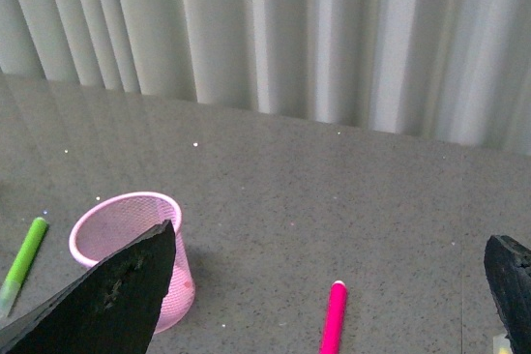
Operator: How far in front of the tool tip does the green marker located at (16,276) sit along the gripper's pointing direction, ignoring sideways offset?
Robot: ~20.2 centimeters
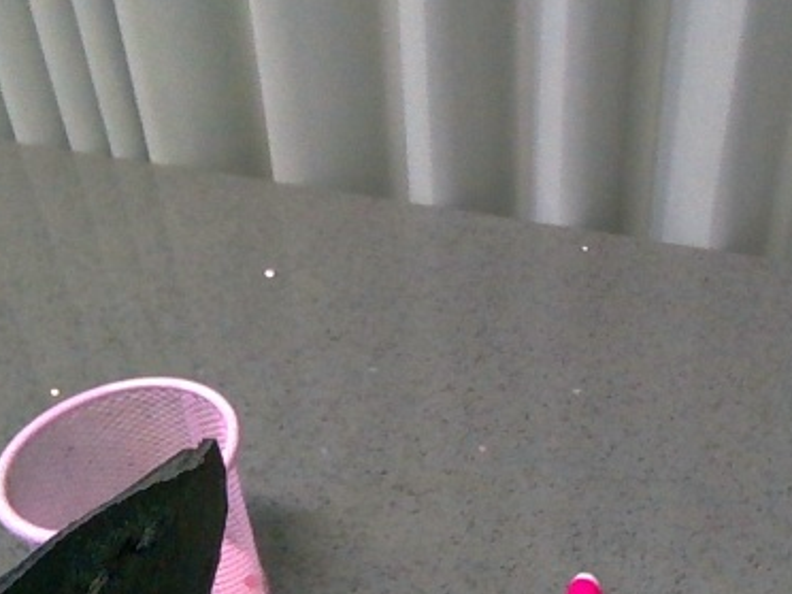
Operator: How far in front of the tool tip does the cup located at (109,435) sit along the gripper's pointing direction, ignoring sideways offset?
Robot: ~20.7 centimeters
